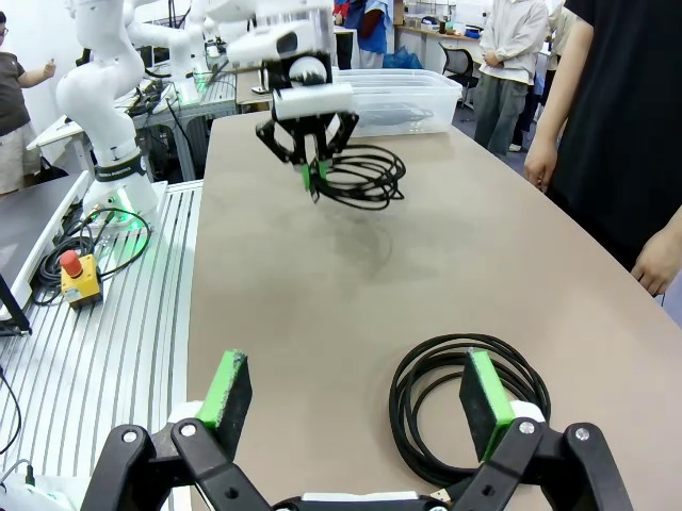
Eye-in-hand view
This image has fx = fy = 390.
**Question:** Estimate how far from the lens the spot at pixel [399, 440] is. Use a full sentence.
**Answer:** The spot at pixel [399, 440] appears at a camera distance of 289 millimetres.

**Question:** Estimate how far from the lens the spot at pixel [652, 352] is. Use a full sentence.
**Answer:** The spot at pixel [652, 352] appears at a camera distance of 351 millimetres.

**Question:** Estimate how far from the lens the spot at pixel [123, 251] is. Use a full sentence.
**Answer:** The spot at pixel [123, 251] appears at a camera distance of 757 millimetres.

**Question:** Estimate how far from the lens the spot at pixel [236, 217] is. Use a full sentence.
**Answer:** The spot at pixel [236, 217] appears at a camera distance of 574 millimetres.

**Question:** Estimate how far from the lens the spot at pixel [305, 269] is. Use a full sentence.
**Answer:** The spot at pixel [305, 269] appears at a camera distance of 478 millimetres.

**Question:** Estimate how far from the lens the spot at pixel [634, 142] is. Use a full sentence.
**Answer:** The spot at pixel [634, 142] appears at a camera distance of 543 millimetres.

